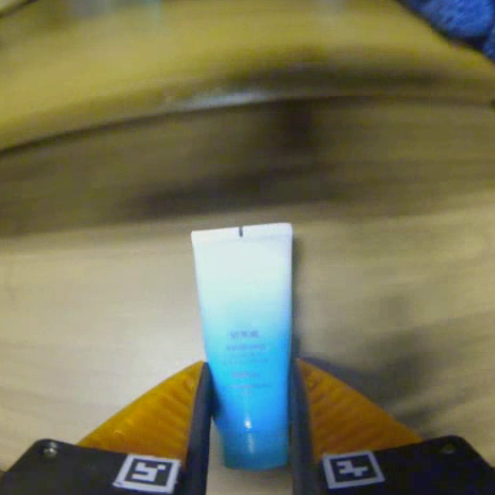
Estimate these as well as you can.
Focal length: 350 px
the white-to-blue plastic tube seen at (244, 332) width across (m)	0.034
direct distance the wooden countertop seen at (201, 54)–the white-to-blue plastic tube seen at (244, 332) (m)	0.117
